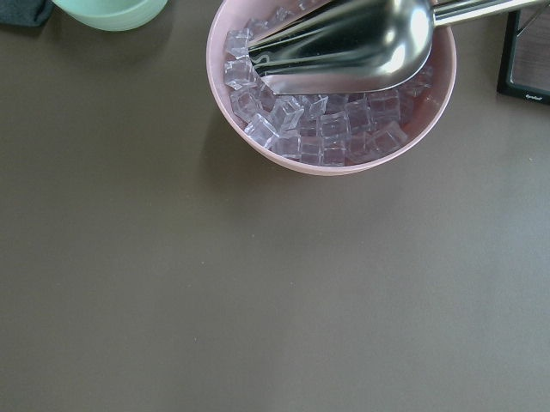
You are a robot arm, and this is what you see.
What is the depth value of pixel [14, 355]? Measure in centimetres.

36.2 cm

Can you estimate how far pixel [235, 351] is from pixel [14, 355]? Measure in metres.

0.203 m

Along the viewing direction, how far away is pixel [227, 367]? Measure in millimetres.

359 mm

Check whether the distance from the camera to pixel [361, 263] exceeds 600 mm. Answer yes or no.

no

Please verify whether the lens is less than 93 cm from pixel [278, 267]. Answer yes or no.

yes

